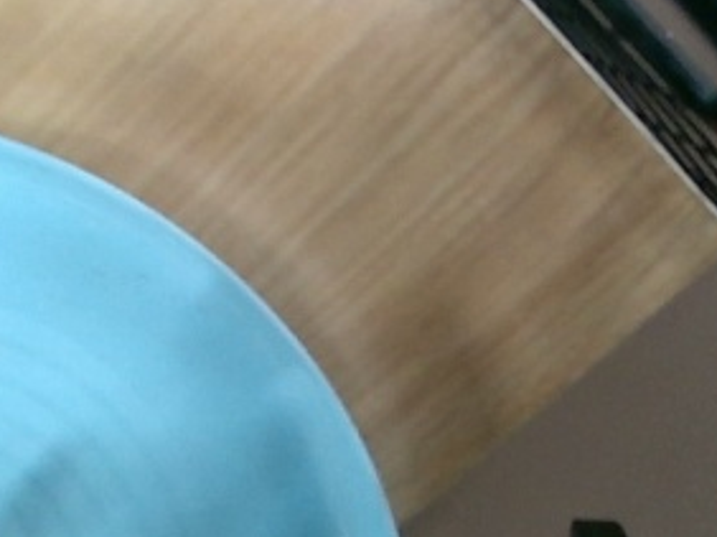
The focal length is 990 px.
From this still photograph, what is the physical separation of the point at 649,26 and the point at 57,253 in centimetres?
10.3

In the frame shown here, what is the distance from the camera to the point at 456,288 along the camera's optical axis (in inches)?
6.86

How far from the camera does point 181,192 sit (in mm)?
172

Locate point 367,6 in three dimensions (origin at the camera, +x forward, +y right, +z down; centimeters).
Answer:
(16.2, 0.1, -4.4)

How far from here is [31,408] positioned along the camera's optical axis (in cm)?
17.9

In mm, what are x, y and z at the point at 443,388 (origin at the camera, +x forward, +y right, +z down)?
(179, 15, 21)

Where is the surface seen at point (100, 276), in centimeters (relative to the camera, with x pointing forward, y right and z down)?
(17.0, -4.4, 0.1)

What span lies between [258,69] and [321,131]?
0.015m

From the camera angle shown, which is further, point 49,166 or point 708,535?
point 708,535

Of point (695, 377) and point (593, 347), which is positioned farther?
point (695, 377)

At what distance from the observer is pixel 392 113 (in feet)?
0.546

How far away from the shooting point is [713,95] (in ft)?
0.415

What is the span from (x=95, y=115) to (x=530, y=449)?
23.6 centimetres

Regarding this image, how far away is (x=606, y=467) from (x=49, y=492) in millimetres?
231

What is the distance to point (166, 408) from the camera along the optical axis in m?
0.176

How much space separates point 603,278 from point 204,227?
70 mm

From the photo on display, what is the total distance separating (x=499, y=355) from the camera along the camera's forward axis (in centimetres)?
17.7

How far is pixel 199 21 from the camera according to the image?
0.537ft

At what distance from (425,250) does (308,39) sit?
0.042 metres

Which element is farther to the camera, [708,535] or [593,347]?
[708,535]

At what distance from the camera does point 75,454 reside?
0.180 m
